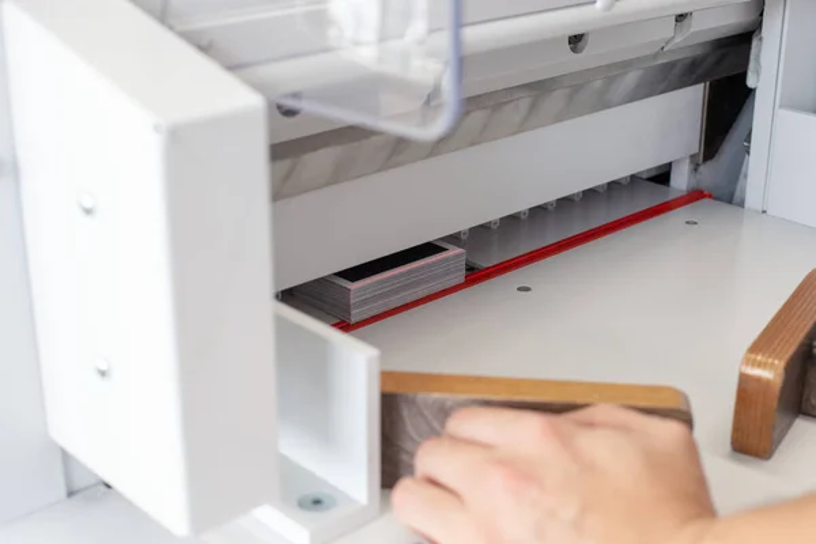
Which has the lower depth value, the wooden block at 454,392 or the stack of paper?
the wooden block
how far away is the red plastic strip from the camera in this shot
1.33 m
